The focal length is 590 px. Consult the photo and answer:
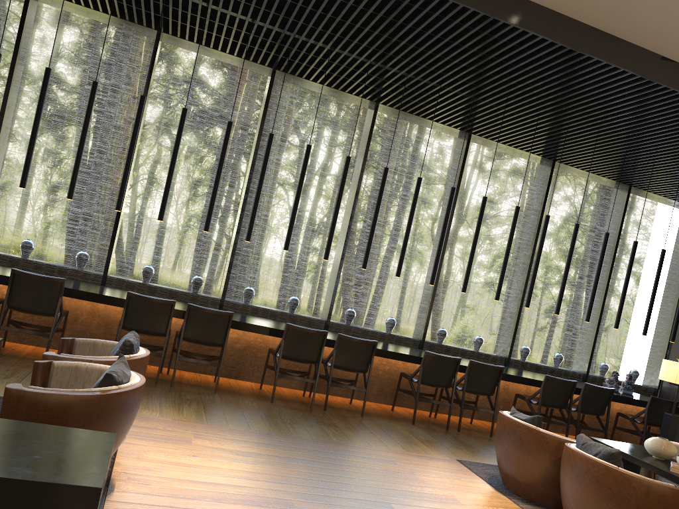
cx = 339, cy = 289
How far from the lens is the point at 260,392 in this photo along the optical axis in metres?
6.37

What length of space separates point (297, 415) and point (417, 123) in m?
4.84

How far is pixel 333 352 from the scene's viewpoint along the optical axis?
626 centimetres

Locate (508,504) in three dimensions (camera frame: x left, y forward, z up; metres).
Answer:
(-1.27, 4.41, -1.62)

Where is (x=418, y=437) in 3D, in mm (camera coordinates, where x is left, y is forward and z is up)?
(-796, 5943, -1497)

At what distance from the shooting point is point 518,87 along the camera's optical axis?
22.1ft

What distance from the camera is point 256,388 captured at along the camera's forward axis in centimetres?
652

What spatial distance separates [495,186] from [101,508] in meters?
7.81

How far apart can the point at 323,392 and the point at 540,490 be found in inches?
122

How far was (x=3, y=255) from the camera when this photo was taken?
23.4 ft

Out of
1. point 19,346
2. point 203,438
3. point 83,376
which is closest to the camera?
point 83,376

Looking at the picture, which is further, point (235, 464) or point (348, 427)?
point (348, 427)

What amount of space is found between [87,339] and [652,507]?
3864 mm

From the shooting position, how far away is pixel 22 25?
6950mm

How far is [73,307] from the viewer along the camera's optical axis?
20.4 feet

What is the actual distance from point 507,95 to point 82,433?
618cm

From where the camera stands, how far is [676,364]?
5.76 meters

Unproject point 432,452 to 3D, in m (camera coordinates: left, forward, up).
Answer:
(-0.86, 5.46, -1.52)

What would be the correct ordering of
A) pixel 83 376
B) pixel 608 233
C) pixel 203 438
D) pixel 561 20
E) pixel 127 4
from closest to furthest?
pixel 83 376 < pixel 203 438 < pixel 561 20 < pixel 127 4 < pixel 608 233

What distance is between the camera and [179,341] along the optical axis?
5.94 meters

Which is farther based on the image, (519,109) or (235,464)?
(519,109)

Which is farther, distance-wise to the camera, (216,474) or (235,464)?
(235,464)

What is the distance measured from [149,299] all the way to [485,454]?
3.64 meters
